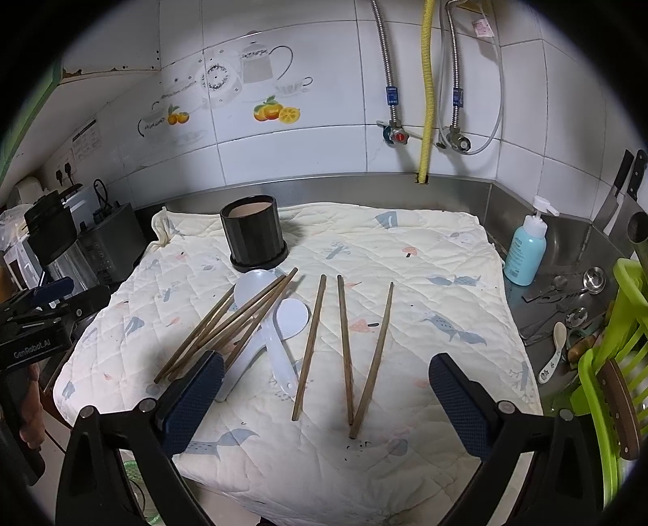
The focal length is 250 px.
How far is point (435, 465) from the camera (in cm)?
16.5
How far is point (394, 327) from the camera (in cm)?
31.1
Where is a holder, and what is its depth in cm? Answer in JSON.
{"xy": [254, 239], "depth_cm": 40.0}
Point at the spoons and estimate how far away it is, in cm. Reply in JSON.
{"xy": [283, 323], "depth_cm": 33.1}
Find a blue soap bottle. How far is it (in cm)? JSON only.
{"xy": [526, 249], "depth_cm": 31.8}
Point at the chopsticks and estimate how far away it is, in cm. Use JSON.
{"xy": [344, 347], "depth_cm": 29.1}
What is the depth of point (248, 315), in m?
0.340
